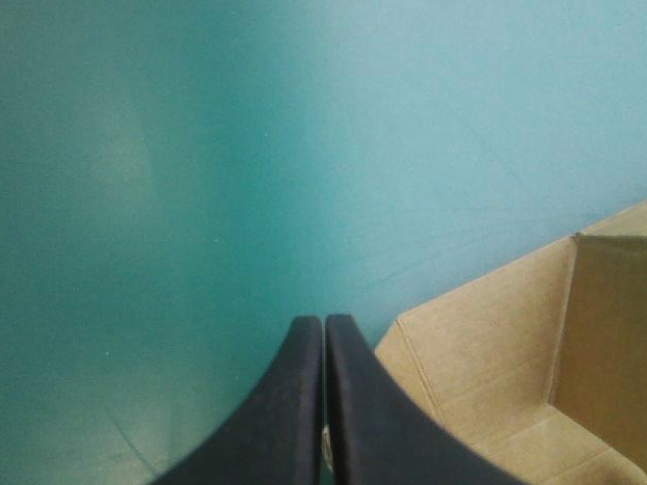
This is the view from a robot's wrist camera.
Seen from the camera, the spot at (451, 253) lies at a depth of 12.0 inches.
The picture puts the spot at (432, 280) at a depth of 11.9 inches.
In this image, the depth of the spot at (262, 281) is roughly 11.9 inches.
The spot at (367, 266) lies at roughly 12.0 inches from the camera.
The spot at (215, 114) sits 12.3 inches from the camera.
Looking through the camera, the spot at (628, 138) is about 12.3 inches away.
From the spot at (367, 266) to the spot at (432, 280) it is 1.5 inches.
